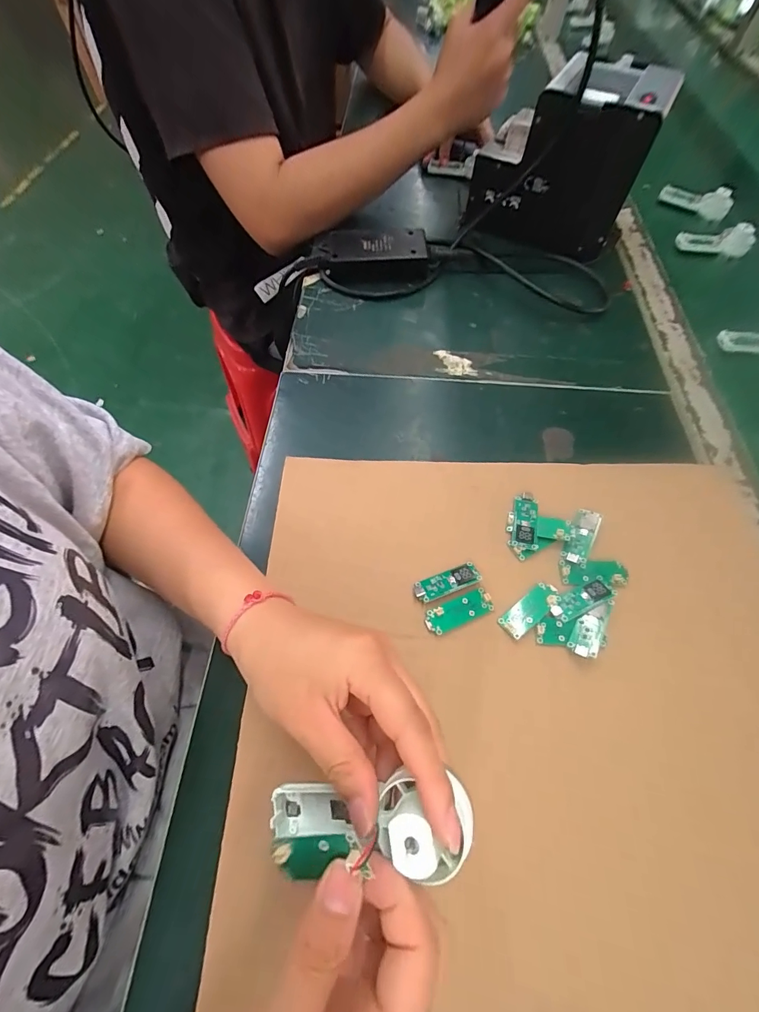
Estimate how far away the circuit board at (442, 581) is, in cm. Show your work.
Opposite edges: (413, 595), (478, 570)
Real size ≈ 5.2 cm
Apparent size = √((478 − 413)² + (595 − 570)²) = 70 px
Focal length ≈ 400 px
Distance = focal length × real size ÷ apparent size = 400 × 5.2 ÷ 70 = 29.7 cm
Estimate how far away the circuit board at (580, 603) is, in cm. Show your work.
Opposite edges: (549, 615), (609, 585)
Real size ≈ 5.0 cm
Apparent size = √((609 − 549)² + (615 − 585)²) = 67 px
Distance = focal length × real size ÷ apparent size = 400 × 5.0 ÷ 67 = 29.9 cm
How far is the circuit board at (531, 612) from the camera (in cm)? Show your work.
Opposite edges: (506, 632), (554, 587)
Real size ≈ 4.9 cm
Apparent size = √((554 − 506)² + (632 − 587)²) = 66 px
Distance = focal length × real size ÷ apparent size = 400 × 4.9 ÷ 66 = 29.7 cm
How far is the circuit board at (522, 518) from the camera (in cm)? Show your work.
Opposite edges: (525, 494), (522, 549)
Real size ≈ 4.5 cm
Apparent size = √((525 − 522)² + (549 − 494)²) = 55 px
Distance = focal length × real size ÷ apparent size = 400 × 4.5 ÷ 55 = 32.7 cm
